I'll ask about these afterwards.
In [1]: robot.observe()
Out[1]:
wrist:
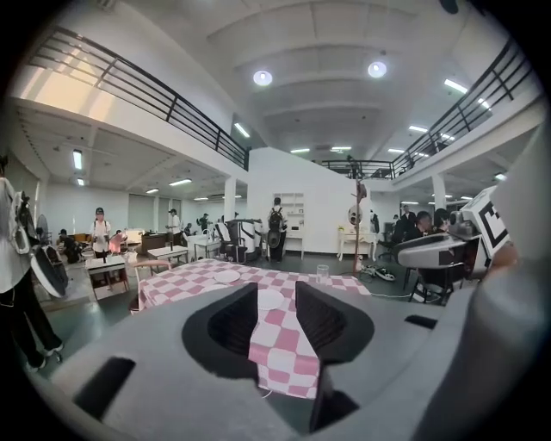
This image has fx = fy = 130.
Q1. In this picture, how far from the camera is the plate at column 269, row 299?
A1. 1.7 feet.

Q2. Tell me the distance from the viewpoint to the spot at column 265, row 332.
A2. 1.1 feet.

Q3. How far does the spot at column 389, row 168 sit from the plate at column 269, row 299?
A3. 23.6 feet.

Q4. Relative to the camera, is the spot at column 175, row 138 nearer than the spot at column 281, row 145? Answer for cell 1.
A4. Yes.

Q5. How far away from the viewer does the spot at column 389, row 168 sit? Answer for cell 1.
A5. 15.1 feet.

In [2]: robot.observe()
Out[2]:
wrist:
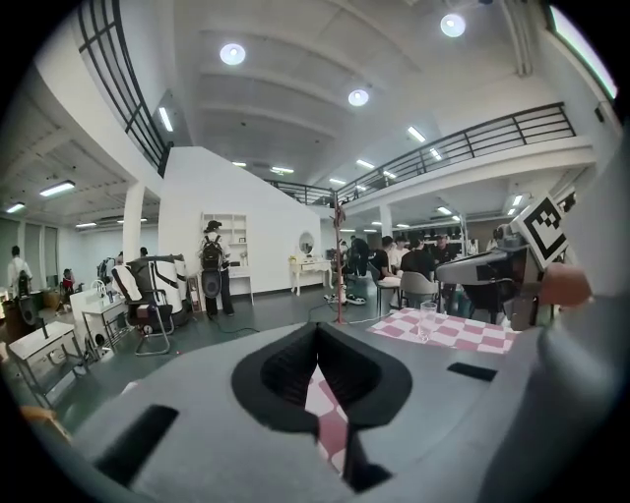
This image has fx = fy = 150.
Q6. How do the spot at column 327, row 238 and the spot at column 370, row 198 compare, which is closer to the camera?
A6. The spot at column 370, row 198.

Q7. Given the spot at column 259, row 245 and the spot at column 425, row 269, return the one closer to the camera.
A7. The spot at column 425, row 269.

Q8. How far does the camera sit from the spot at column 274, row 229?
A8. 11.7 feet.

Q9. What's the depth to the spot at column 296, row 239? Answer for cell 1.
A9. 13.2 feet.

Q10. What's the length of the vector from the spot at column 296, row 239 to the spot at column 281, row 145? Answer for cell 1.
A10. 20.6 feet.

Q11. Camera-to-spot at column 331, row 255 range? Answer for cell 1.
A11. 12.2 feet.

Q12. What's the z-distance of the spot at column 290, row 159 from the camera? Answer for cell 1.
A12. 13.3 feet.

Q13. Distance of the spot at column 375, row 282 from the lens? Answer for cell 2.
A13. 7.9 feet.

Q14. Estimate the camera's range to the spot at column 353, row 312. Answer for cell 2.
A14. 7.8 feet.

